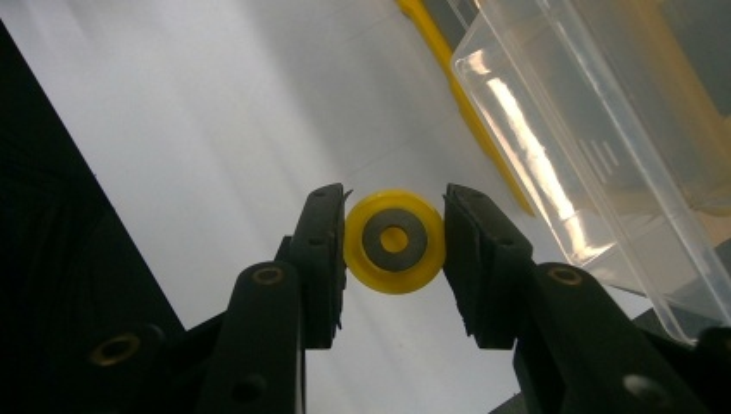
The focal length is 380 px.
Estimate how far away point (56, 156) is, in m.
0.410
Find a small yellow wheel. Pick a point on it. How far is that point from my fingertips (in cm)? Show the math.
Where the fingertips would meet: at (394, 228), depth ≈ 11.2 cm
Small yellow wheel: at (393, 254), depth ≈ 9.7 cm
Forward = object depth - fingertip depth = 9.7 - 11.2 = -1.5 cm
Right of the fingertips ≈ -0.1 cm
Down from the fingertips ≈ 0.6 cm
Distance = sqrt(forward^2 + right^2 + down^2) = sqrt((-1.5)^2 + (-0.1)^2 + 0.6^2) = 1.6 cm
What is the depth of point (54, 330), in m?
0.398
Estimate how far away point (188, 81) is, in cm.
36.8
